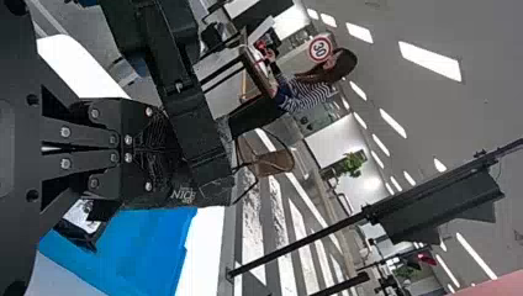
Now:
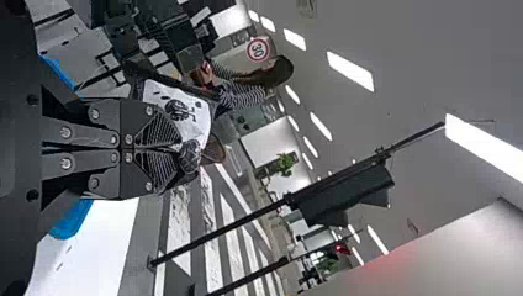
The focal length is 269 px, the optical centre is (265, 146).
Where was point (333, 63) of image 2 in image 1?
[407, 53]
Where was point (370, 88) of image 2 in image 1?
[457, 77]
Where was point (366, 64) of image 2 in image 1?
[451, 52]
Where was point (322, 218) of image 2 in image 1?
[409, 235]
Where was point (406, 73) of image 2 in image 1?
[509, 55]
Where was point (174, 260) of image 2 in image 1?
[250, 271]
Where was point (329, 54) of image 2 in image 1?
[402, 44]
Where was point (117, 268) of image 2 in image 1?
out of view
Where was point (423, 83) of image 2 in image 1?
out of view
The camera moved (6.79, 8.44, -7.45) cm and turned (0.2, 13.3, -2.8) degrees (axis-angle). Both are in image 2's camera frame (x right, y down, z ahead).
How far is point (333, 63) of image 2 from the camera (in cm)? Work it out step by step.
Match in image 1: (407, 53)
Lens distortion: small
With the camera's turn undone = (407, 53) rotated by (-0.2, -13.3, 2.8) degrees = (338, 67)
Disparity in x = 338 − 333 = 5 px, too small to triangulate
Depth ≈ 423.2 cm
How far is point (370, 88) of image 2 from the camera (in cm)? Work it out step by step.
Match in image 1: (457, 77)
Lens distortion: small
With the camera's turn undone = (457, 77) rotated by (-0.2, -13.3, 2.8) degrees = (377, 93)
Disparity in x = 377 − 370 = 7 px, too small to triangulate
Depth ≈ 350.6 cm
